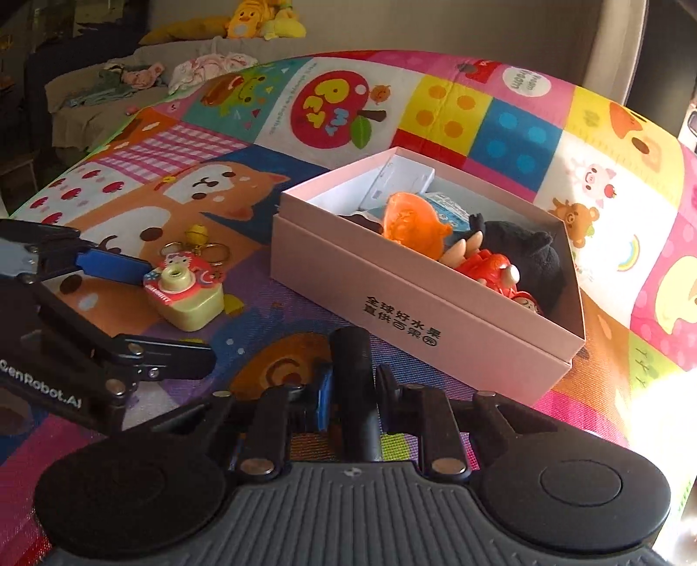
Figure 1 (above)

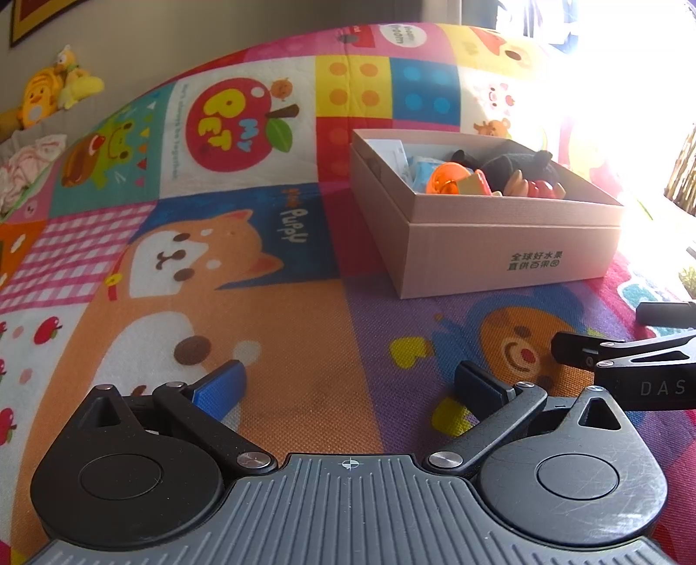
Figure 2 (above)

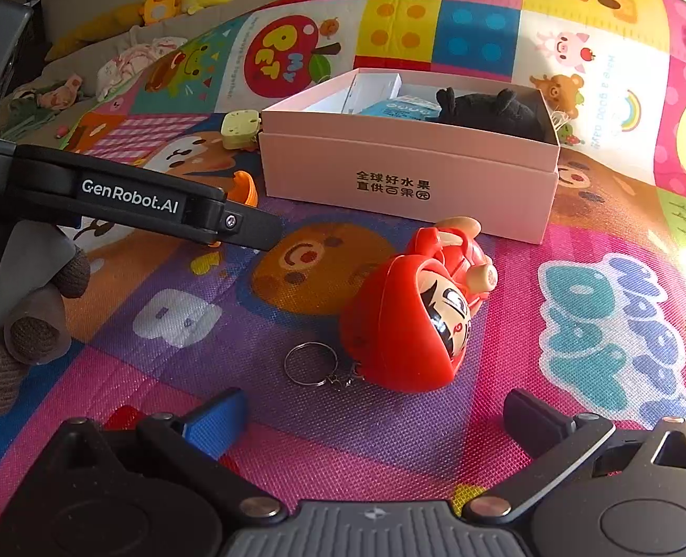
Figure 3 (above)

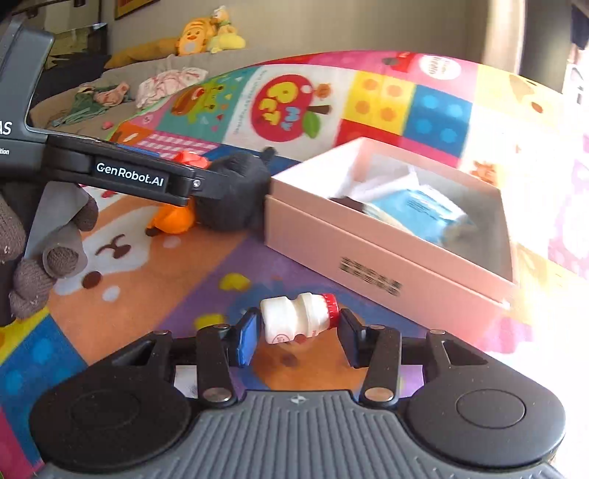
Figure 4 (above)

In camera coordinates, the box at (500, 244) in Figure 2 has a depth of 18 cm.
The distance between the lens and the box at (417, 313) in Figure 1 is 18 cm.
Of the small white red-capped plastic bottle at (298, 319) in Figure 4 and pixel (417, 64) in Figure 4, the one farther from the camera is pixel (417, 64) in Figure 4.
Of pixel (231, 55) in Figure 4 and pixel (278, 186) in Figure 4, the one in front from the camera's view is pixel (278, 186) in Figure 4.
